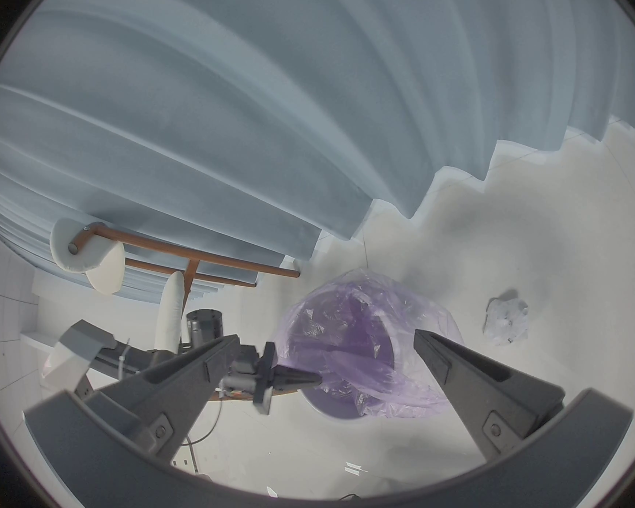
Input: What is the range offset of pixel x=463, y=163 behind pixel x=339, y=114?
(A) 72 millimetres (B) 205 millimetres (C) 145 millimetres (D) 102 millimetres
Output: D
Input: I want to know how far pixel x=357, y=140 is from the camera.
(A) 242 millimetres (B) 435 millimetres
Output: A
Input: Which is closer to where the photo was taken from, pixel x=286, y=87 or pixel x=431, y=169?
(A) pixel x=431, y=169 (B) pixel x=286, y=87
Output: B
